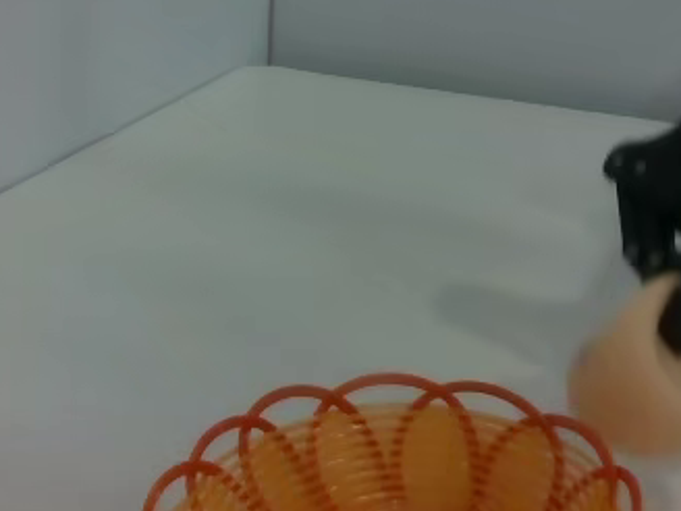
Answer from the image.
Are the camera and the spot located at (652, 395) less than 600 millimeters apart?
Yes

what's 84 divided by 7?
12

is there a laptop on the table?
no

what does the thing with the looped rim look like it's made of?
plastic, by the look of it

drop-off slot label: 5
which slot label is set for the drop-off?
The drop-off slot label is 5.

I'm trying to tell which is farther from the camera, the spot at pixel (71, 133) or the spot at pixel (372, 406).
spot at pixel (71, 133)

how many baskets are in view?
just one

